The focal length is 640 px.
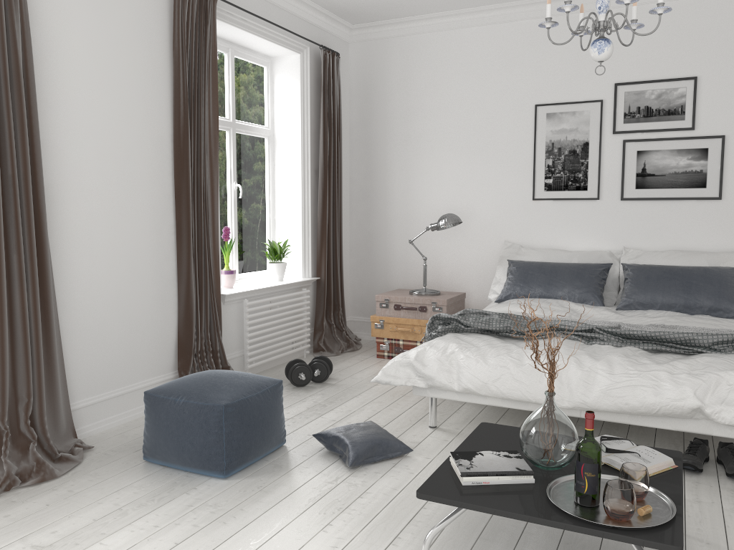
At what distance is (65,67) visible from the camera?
3358 millimetres

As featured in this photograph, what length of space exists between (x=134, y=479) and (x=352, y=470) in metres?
1.03

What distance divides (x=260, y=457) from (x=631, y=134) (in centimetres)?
387

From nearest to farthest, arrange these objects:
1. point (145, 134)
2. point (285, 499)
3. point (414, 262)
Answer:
point (285, 499) < point (145, 134) < point (414, 262)

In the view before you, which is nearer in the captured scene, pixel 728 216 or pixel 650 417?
pixel 650 417

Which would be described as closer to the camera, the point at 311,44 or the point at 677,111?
the point at 677,111

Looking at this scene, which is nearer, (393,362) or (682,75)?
(393,362)

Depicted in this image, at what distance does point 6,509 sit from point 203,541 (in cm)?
94

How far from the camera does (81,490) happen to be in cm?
288

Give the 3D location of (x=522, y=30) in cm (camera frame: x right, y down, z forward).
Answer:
(132, -209, 542)

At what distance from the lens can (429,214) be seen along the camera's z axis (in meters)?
5.94

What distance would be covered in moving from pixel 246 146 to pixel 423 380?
2.79 m

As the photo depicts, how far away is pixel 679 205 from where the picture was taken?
16.4ft

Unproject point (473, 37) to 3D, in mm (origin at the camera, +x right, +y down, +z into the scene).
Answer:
(940, -2098, 5613)

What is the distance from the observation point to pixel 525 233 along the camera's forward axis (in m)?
5.56

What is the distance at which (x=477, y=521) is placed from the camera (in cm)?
259

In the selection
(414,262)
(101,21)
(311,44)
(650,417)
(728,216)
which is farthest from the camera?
(414,262)

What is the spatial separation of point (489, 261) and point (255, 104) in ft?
8.13

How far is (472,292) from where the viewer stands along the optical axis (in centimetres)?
582

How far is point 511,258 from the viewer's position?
5358 millimetres

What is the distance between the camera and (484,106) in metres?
5.62

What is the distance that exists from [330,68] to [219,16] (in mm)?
1354

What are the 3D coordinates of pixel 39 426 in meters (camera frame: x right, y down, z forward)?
(-1.59, 0.74, 3.10)
